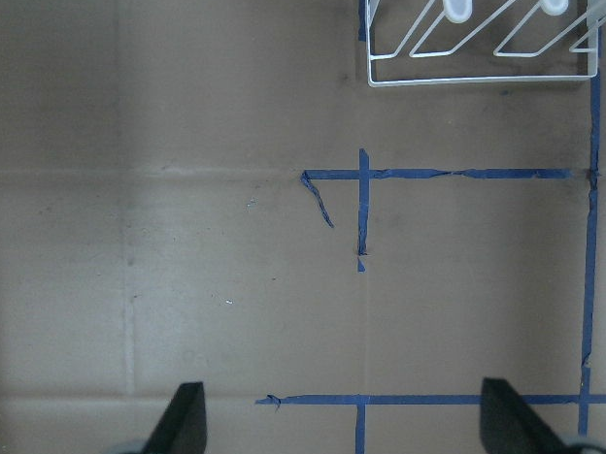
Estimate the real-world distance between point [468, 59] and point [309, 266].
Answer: ~0.267 metres
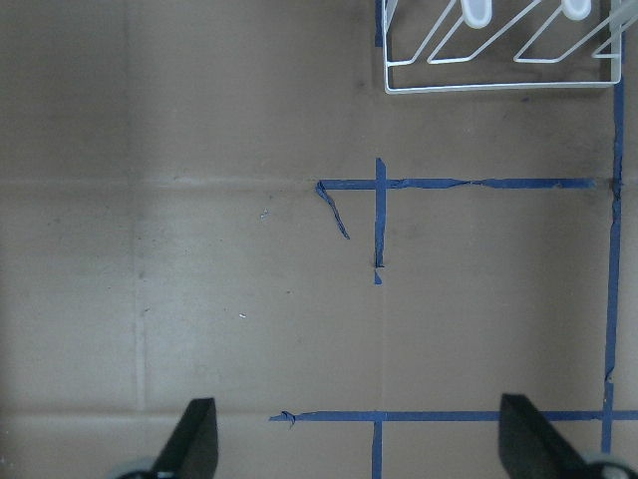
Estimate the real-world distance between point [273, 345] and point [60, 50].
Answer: ~0.366 metres
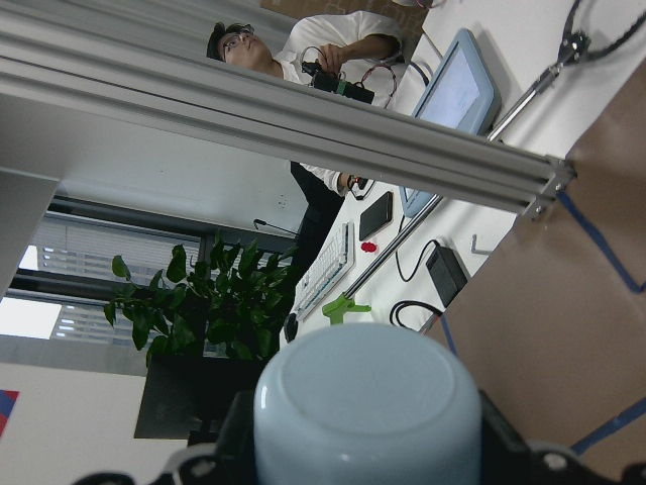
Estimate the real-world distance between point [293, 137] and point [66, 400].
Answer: ~2.494 metres
